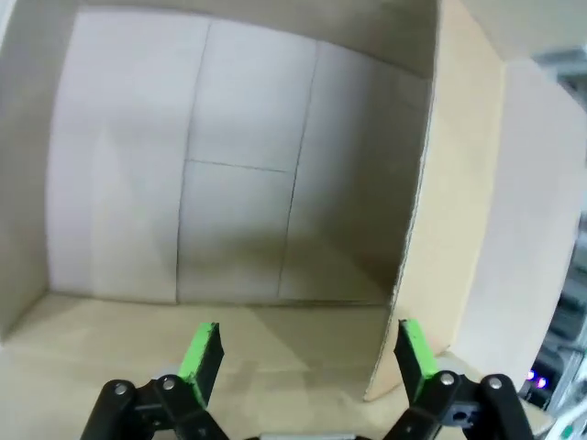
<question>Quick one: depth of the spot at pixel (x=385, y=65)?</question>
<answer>About 24.9 cm</answer>
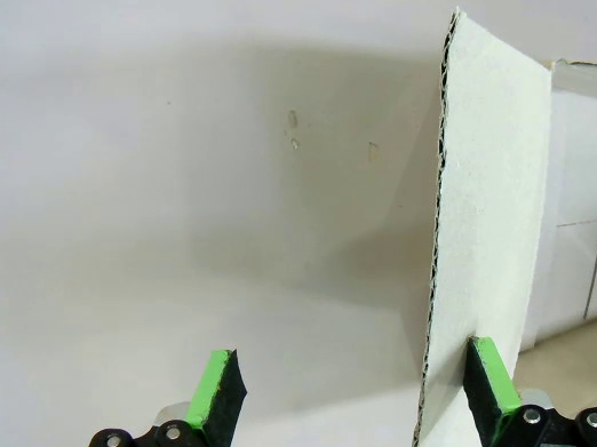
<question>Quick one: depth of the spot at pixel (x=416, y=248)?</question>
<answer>About 29.0 cm</answer>
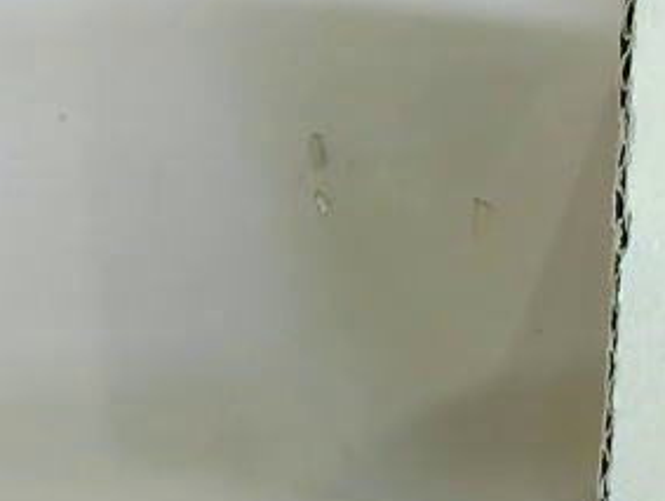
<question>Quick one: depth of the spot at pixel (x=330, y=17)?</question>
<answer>About 24.5 cm</answer>
